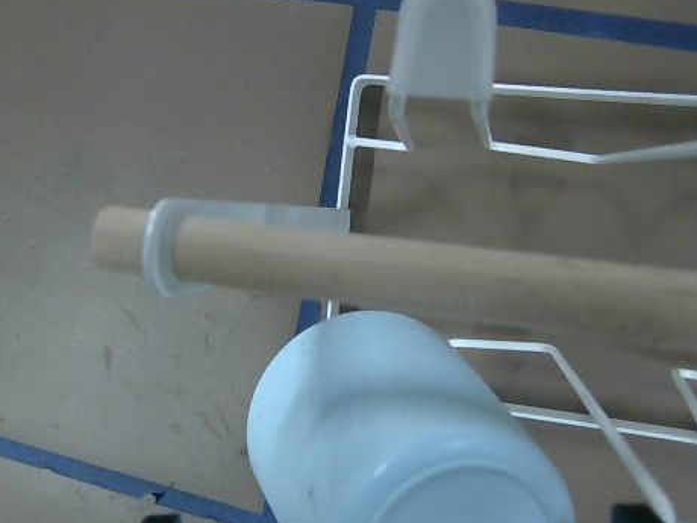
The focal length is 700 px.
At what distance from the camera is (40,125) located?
33.8 cm

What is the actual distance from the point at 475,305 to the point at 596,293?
0.067 feet

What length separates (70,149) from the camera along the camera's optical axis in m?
0.34

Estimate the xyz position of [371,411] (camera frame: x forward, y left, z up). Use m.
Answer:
(0.161, -0.005, -0.035)

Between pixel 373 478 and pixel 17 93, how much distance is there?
0.29 m

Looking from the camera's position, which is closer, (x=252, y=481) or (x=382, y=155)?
(x=382, y=155)

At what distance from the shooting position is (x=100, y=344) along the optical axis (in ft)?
1.10

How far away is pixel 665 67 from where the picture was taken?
27.4 centimetres

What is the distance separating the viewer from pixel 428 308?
0.13m

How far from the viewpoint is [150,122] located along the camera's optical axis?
1.065ft

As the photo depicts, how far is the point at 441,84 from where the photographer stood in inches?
5.57

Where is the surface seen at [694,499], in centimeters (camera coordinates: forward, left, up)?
(27.8, -13.8, -9.5)

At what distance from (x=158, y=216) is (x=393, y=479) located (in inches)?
2.79

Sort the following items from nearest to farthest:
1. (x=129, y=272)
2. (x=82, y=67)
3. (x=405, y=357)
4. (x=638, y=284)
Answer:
(x=638, y=284), (x=129, y=272), (x=405, y=357), (x=82, y=67)

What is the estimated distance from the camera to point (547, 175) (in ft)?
0.94

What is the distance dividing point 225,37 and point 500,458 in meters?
0.24

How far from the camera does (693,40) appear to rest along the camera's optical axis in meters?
0.27

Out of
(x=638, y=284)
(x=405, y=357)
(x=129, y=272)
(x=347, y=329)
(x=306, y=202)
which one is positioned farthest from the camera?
(x=306, y=202)

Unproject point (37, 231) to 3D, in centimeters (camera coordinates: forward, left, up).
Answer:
(34.1, 15.2, 1.5)

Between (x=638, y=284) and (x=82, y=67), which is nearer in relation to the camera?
(x=638, y=284)

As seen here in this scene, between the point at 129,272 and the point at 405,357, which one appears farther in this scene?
the point at 405,357

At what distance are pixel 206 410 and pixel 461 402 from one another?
0.19 m

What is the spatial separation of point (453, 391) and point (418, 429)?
0.068 feet
